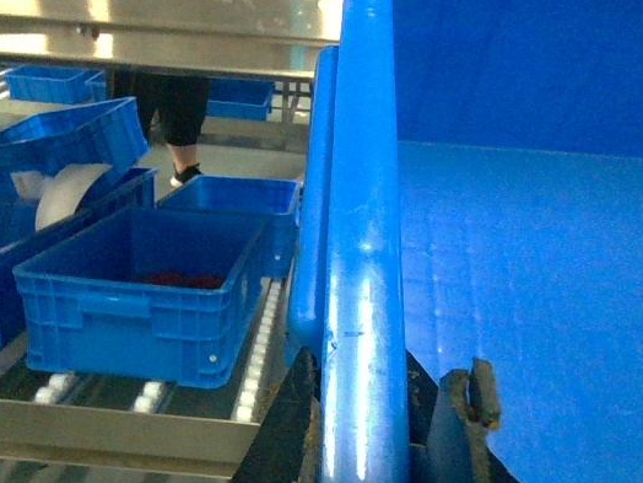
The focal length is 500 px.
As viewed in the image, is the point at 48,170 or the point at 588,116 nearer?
the point at 588,116

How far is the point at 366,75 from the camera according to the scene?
131 millimetres

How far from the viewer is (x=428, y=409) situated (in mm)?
77

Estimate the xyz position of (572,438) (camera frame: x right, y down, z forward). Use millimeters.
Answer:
(116, 91, 230)

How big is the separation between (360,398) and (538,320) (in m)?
0.214

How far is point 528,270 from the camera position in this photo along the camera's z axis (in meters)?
0.280

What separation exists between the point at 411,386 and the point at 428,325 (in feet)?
0.593

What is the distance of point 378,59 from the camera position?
13.6 centimetres

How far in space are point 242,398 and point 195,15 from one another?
1.841 feet

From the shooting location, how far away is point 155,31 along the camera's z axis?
45.9cm

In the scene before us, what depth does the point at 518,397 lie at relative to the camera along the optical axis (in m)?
0.239

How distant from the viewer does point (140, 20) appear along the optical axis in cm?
45.6

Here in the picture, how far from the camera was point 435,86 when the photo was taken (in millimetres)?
289

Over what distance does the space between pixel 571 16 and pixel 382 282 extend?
222 millimetres

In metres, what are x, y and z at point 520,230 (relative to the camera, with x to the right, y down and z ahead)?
(0.117, -0.006, 0.293)

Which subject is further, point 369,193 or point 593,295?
point 593,295

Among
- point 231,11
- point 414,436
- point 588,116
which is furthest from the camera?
point 231,11
